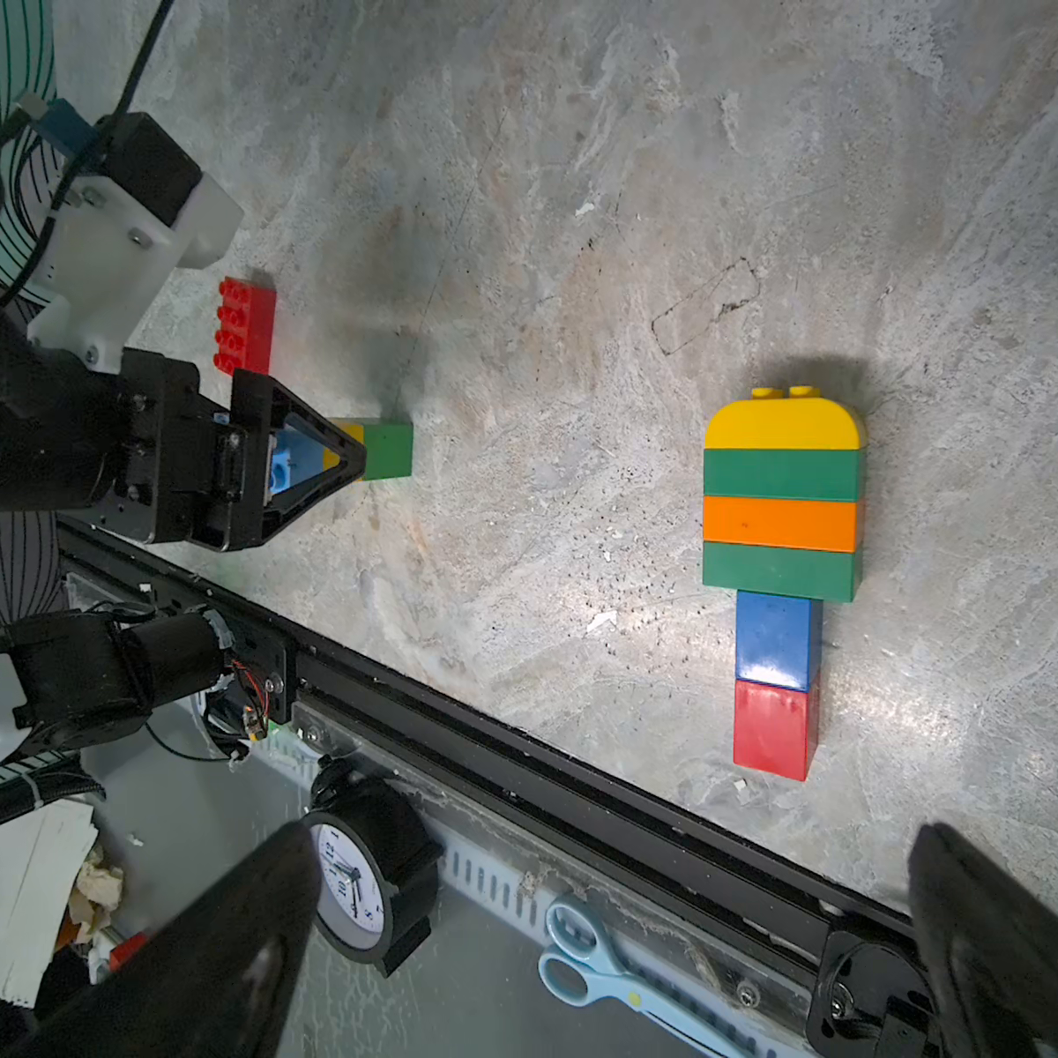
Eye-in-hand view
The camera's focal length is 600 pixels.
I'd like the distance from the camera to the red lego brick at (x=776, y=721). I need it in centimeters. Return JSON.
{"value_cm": 26.1}
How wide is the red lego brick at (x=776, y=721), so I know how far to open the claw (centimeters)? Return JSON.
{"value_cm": 3.4}
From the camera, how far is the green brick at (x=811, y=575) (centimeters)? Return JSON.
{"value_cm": 24.5}
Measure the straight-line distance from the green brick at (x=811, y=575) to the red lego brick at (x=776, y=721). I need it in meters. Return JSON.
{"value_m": 0.064}
